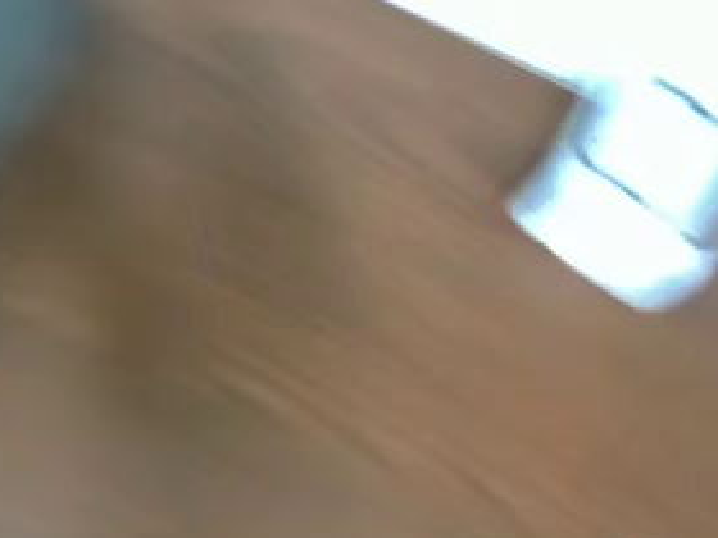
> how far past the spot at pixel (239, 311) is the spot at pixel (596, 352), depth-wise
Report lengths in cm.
by 8.8 cm
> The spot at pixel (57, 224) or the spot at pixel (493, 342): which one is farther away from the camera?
That's the spot at pixel (493, 342).
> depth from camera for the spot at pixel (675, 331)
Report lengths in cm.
Looks like 66.0 cm.
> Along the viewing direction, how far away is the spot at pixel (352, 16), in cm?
That's 67.0 cm.
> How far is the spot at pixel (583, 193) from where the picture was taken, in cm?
It's about 64.3 cm away.
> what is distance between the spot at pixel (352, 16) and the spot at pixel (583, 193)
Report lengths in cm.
Looks like 22.0 cm.
